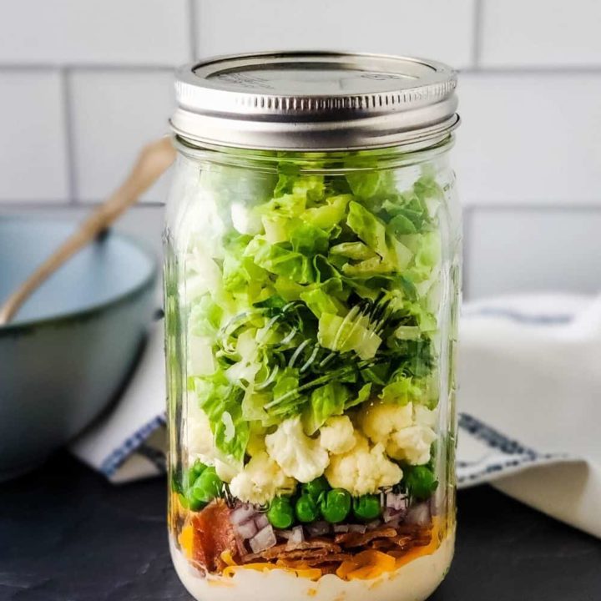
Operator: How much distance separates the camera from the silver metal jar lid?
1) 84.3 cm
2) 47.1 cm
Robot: 2
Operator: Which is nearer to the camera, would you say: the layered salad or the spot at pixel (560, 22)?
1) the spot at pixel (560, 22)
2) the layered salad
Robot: 2
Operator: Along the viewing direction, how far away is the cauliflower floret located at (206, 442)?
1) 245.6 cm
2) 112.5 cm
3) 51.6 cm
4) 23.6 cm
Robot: 3
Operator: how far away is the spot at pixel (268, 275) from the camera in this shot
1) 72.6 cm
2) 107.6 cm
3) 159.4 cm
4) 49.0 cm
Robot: 4
